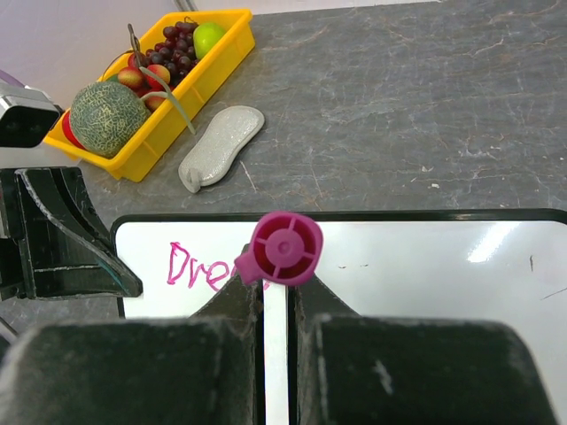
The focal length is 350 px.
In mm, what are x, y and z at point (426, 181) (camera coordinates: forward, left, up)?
(370, -155, 33)

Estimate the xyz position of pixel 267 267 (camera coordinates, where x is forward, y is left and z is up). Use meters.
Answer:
(0.083, 0.004, -0.013)

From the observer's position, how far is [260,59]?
2.027 feet

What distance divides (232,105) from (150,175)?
6.87 inches

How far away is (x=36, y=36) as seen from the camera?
1.990 feet

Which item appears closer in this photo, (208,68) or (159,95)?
(159,95)

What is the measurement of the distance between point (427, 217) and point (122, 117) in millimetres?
458

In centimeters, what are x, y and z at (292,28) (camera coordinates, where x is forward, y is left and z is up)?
(64.1, -2.0, 34.4)

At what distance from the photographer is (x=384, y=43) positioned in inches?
20.62

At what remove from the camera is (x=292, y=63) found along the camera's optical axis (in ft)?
1.90

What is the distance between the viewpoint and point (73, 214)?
270 mm

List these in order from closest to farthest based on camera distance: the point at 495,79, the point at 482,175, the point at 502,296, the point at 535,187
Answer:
the point at 502,296, the point at 535,187, the point at 482,175, the point at 495,79

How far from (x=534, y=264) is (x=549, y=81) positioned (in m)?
0.33

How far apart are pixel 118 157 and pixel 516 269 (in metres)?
0.48

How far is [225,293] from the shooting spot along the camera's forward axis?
3.88 inches

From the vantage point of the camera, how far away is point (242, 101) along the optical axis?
0.57 meters

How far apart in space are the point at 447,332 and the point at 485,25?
576mm

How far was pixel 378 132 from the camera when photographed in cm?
43.0

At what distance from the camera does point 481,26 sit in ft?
1.56

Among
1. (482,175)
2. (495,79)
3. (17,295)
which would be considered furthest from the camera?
(495,79)

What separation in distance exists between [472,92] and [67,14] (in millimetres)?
702

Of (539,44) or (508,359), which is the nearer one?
(508,359)
